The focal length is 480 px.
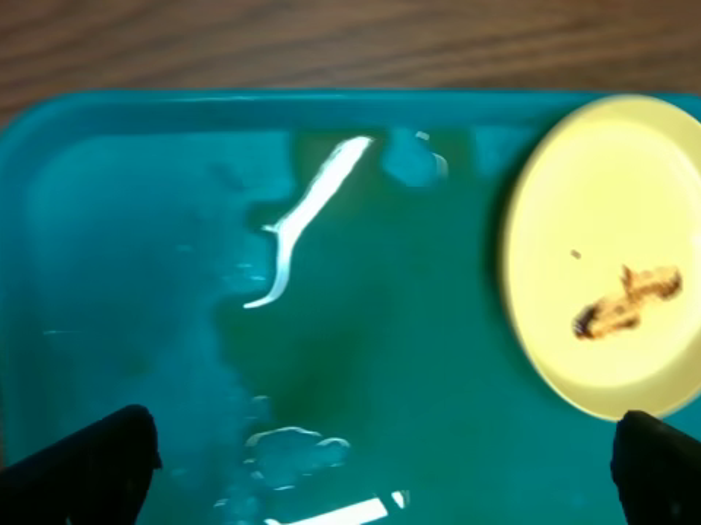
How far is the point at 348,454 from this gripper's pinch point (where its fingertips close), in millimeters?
159

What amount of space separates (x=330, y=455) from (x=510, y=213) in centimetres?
15.4

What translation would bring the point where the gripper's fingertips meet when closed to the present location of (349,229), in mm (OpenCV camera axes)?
(-6, -50, 143)

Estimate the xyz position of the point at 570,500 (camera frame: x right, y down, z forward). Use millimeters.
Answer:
(133, 145, 276)

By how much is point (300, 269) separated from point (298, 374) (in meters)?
0.051

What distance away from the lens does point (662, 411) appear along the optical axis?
0.893 ft

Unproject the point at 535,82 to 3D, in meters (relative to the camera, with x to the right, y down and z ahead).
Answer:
(0.107, -0.105, 0.267)

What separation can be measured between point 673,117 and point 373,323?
0.705 ft

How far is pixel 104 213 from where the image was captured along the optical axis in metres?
0.210

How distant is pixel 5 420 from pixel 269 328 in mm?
106

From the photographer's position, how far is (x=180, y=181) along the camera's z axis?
21.8 cm

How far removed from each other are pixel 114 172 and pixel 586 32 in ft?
0.891

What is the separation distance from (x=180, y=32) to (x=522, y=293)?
21.6cm

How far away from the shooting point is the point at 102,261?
0.211m

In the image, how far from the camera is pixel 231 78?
22.6 cm

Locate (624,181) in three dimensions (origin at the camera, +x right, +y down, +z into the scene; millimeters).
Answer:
(167, -50, 277)

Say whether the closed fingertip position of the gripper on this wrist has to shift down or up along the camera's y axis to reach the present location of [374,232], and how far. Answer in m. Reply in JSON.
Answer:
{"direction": "up", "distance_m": 0.049}

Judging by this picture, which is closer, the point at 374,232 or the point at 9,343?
the point at 9,343

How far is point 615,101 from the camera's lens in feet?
0.836

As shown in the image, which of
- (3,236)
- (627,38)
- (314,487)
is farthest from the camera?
(627,38)

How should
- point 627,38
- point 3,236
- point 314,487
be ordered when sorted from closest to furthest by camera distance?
point 3,236, point 314,487, point 627,38

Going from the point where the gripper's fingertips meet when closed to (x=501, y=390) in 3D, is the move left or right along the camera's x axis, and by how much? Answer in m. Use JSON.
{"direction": "right", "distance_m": 0.080}

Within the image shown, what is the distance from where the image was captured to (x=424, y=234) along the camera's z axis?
0.813 feet

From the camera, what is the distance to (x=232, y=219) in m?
0.224

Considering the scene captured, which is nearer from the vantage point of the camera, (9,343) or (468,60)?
(9,343)

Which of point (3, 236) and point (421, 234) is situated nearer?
point (3, 236)

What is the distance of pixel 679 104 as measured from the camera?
0.906ft
